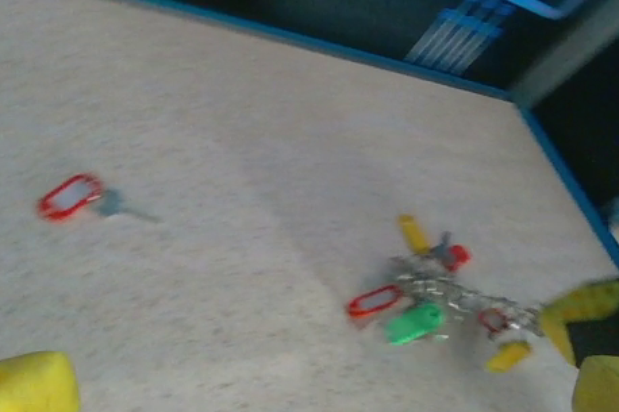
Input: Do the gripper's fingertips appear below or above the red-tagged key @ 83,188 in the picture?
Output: below
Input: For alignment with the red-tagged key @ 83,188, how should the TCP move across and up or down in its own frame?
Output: 177 mm to the left, 101 mm down
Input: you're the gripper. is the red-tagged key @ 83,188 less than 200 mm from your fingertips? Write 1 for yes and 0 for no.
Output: 0
